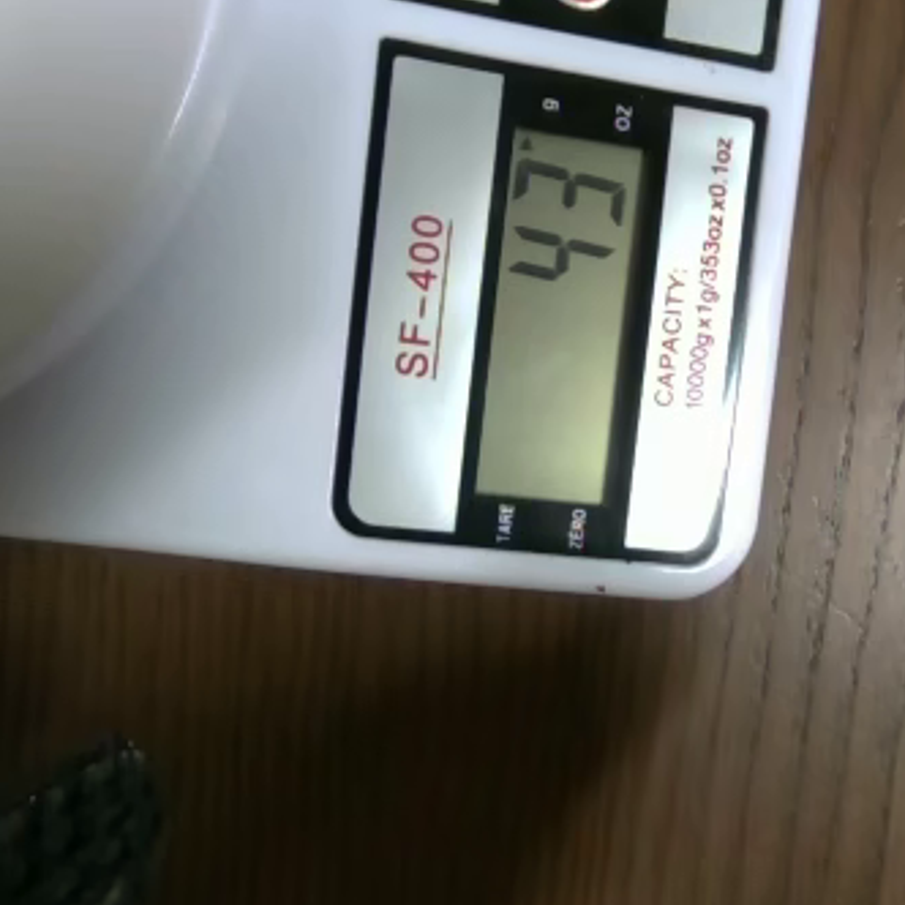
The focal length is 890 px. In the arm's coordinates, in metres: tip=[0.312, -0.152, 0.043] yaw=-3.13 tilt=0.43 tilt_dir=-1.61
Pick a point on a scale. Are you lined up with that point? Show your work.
Scale: at (391, 213)
Going straight down, the gripper lands at: (567, 672)
Gap right in the picture ≈ -0.026 m
Gap up in the picture ≈ 0.069 m
Picture right, in the arm's axes = (cos(yaw), sin(yaw)) = (cos(-3.13), sin(-3.13)) = (-1.000, -0.012)
Picture up, in the arm's axes = (-sin(yaw), cos(yaw)) = (0.012, -1.000)
Move = gap right × picture right + gap up × picture up = -0.026 × (-1.000, -0.012) + 0.069 × (0.012, -1.000) = (0.027, -0.069) m
New position = tip + move = (0.312, -0.152) + (0.027, -0.069) = (0.339, -0.221) m
Distance to move = √(0.027² + (-0.069)²) = 0.074 m
Lined up (within 0.02 m)? 0.074 ≥ 0.02, so no
